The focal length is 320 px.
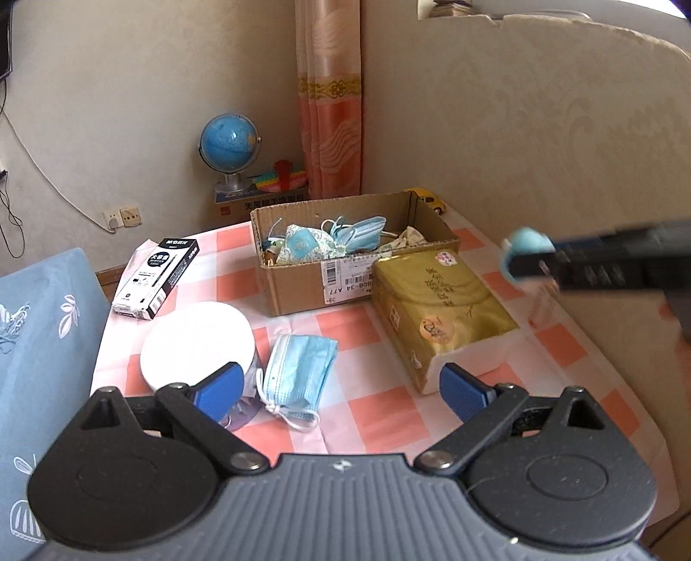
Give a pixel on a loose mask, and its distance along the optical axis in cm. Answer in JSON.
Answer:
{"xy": [298, 376], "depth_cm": 25.9}

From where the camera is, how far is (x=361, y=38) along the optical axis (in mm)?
696

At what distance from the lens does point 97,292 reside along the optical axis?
0.711m

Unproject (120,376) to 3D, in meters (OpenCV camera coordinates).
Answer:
(-0.241, 0.095, 0.280)

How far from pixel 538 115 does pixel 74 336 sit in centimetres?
100.7

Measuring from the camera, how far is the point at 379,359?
1.004ft

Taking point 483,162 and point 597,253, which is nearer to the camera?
point 597,253

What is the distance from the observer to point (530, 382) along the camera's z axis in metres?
0.272

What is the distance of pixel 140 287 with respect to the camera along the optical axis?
364 millimetres

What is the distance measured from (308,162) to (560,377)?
90.3cm

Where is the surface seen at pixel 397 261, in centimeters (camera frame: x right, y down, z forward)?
(5.6, -2.9, 32.5)

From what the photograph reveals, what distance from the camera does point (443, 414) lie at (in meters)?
0.257

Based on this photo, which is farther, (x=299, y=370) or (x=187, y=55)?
(x=187, y=55)

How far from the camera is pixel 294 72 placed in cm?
100.7

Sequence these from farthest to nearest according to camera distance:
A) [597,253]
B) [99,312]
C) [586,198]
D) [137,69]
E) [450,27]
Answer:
1. [137,69]
2. [99,312]
3. [450,27]
4. [586,198]
5. [597,253]

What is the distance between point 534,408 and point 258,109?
1270 millimetres

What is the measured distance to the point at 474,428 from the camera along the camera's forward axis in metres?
0.071

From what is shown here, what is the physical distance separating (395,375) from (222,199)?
3.143 ft
